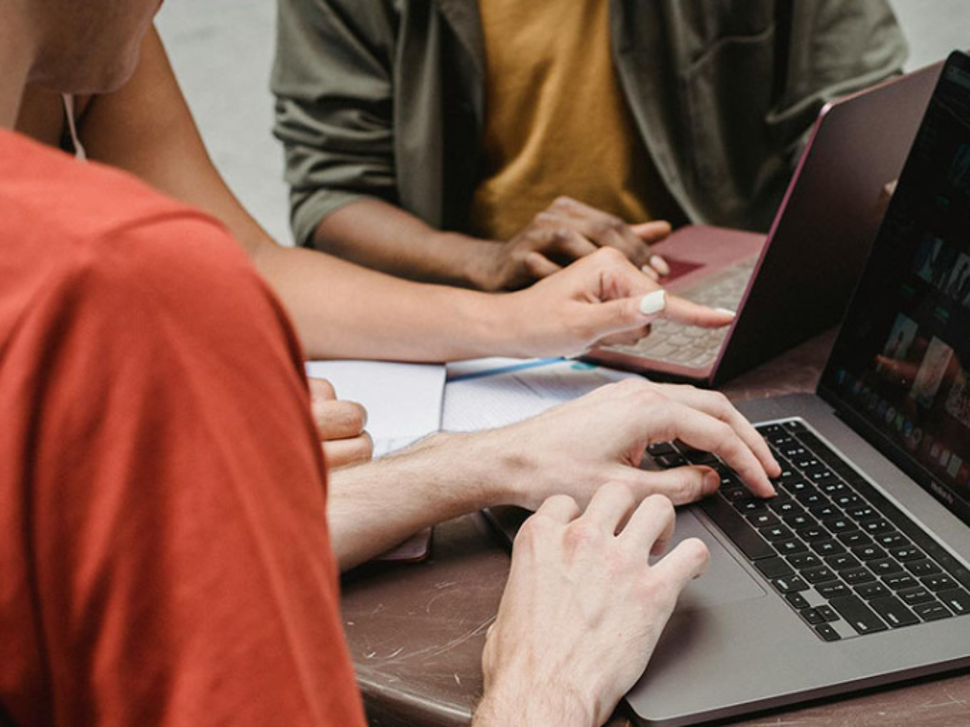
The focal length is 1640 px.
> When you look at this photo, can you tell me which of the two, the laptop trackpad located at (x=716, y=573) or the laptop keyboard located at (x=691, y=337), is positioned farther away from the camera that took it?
laptop keyboard
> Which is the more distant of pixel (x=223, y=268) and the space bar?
space bar
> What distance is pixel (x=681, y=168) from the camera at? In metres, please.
1.780
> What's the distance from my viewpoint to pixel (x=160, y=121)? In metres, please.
1.518
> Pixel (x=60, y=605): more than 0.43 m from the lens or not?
Yep.
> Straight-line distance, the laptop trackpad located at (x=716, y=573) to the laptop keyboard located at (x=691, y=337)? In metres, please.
0.365
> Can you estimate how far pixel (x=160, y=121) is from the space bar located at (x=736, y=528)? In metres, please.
0.721
